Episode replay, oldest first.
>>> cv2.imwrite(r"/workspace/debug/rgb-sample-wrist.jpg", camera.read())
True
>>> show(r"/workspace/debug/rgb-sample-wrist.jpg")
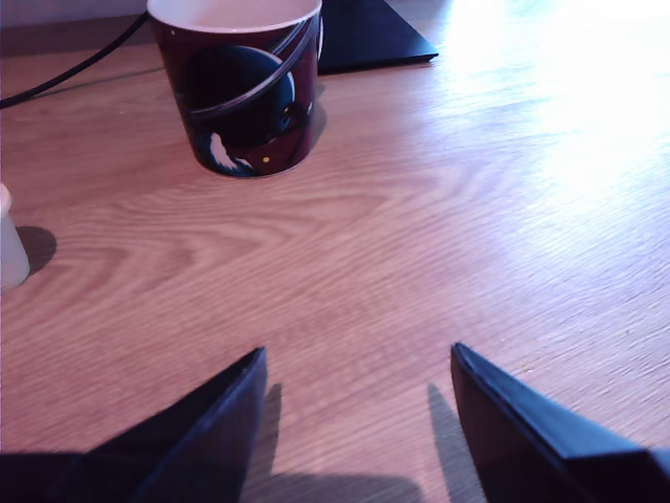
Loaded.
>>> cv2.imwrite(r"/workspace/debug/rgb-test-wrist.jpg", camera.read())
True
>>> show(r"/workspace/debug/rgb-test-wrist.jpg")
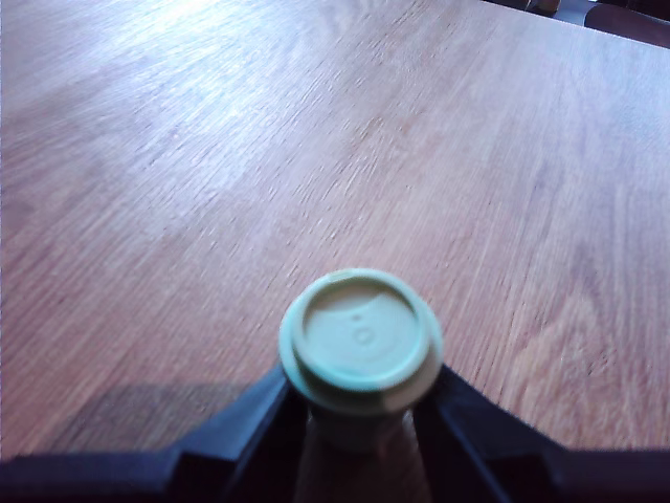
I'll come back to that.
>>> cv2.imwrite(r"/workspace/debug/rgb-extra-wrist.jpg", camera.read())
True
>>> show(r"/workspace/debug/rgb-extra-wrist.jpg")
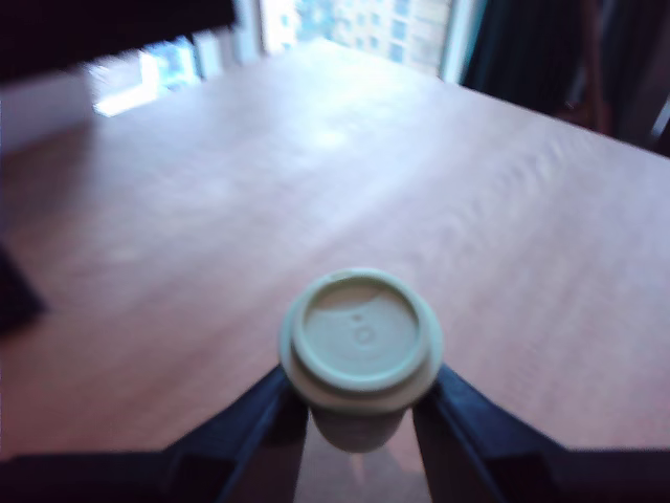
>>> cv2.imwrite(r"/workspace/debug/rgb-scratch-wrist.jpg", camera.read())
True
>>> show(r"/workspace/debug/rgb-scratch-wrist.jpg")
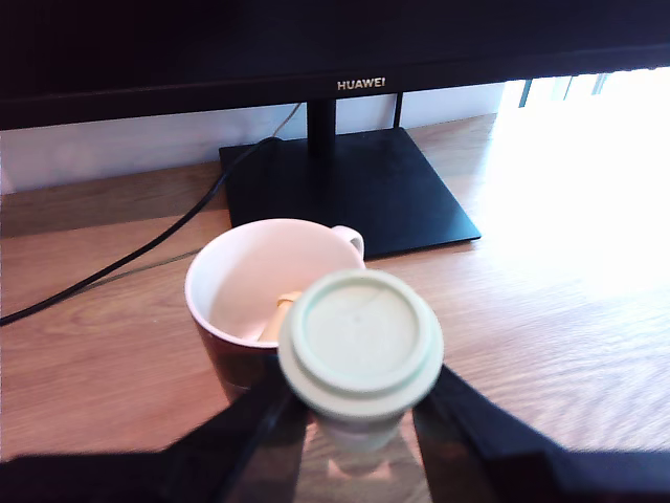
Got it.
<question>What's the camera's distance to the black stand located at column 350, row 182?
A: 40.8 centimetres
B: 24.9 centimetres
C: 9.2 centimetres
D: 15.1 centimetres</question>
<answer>A</answer>
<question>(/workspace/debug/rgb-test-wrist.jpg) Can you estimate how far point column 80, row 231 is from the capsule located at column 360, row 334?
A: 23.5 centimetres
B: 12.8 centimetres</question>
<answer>B</answer>
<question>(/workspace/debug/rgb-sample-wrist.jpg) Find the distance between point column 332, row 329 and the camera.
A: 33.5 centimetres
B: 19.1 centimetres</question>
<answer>B</answer>
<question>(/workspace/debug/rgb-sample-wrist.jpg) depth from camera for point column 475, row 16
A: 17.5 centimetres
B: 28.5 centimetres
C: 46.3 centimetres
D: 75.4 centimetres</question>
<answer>C</answer>
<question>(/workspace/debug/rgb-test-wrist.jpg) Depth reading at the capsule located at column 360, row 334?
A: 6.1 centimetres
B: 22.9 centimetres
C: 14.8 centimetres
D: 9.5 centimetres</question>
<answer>D</answer>
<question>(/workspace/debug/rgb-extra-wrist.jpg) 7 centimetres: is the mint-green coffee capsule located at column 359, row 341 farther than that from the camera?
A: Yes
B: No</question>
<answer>A</answer>
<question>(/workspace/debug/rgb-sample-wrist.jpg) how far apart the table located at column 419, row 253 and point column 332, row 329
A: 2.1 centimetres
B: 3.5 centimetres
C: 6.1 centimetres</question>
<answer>C</answer>
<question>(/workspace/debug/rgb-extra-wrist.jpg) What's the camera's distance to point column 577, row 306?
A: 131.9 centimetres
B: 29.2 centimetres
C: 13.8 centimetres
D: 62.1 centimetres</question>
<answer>B</answer>
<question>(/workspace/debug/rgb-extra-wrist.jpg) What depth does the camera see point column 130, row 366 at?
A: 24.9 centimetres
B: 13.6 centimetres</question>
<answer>A</answer>
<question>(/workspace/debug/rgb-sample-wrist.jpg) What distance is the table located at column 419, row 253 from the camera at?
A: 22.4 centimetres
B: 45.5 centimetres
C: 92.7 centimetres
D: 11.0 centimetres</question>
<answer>A</answer>
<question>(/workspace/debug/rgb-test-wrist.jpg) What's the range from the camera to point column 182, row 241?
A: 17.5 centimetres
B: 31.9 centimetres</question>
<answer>A</answer>
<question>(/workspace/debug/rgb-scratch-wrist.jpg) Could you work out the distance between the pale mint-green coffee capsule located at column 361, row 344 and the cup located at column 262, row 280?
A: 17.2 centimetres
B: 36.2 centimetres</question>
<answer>A</answer>
